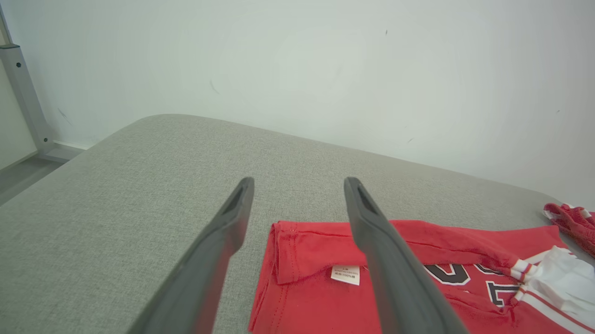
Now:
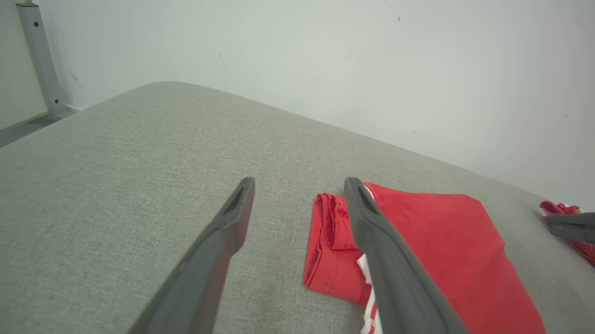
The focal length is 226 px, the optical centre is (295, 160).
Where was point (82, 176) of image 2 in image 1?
[82, 241]
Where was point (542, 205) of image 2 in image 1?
[546, 207]
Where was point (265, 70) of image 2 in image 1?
[256, 92]
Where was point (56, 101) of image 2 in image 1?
[45, 139]
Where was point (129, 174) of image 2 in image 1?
[131, 233]
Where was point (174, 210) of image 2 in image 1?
hidden
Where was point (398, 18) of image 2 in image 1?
[384, 32]
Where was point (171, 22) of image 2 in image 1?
[157, 52]
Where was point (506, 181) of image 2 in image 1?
[505, 178]
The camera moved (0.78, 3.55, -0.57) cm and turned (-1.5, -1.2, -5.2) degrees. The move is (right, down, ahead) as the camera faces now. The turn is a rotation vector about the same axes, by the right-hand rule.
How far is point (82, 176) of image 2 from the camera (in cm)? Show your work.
Same point in image 1: (82, 241)
Lens distortion: too large to triangulate
Depth ~ 20.7 cm
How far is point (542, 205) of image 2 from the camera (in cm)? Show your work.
Same point in image 1: (546, 207)
Lens distortion: too large to triangulate
Depth ~ 39.1 cm
